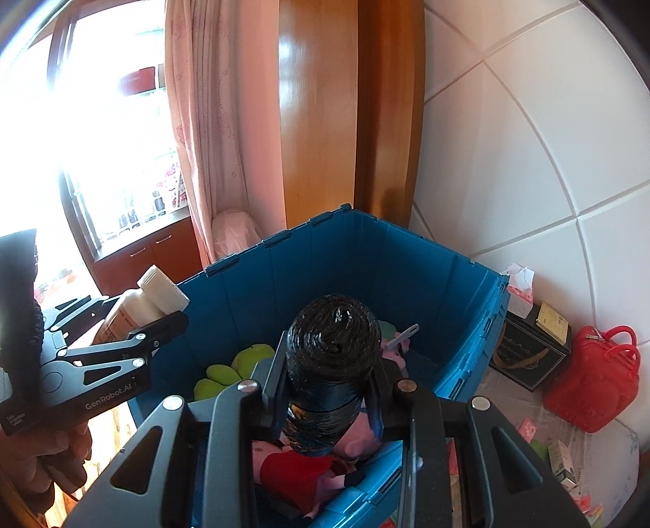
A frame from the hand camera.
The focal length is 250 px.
- How much extra depth does the pink curtain at (203, 122) have over the black gift box at (528, 349)?
Options: 46.4 centimetres | 77.5 centimetres
- 46.4 centimetres
- distance camera the tissue pack at (518, 288)
Options: 25.1 centimetres | 78.7 centimetres | 44.4 centimetres
- 44.4 centimetres
- i need the depth for the wooden pillar at (349, 101)
Options: 48.4 centimetres | 89.1 centimetres
- 48.4 centimetres
- how far away is point (203, 210) from the camera in this shot
Options: 106.8 centimetres | 71.2 centimetres | 240.6 centimetres | 160.3 centimetres
- 106.8 centimetres
- Does point (417, 365) sit beyond the 30 centimetres mark from the camera?
Options: No | Yes
- Yes
- Kindly provide the distance between the tissue pack at (518, 288) and the black gift box at (528, 349).
Options: 35.1 centimetres | 16.2 centimetres
- 16.2 centimetres
